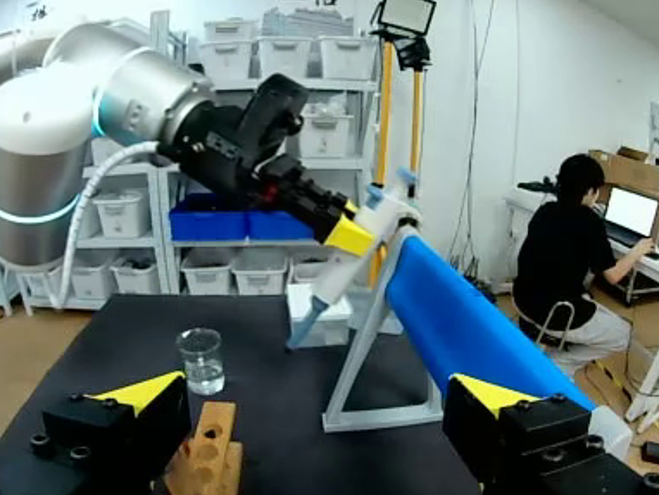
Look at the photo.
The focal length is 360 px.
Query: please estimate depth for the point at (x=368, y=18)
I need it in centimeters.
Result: 208.2cm
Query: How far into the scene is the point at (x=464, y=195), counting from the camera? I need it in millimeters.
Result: 2551mm
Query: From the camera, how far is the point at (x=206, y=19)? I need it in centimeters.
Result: 195.1cm
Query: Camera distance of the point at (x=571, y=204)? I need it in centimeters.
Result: 125.9cm
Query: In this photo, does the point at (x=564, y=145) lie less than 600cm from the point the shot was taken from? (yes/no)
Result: yes
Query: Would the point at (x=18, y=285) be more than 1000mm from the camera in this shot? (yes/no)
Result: yes
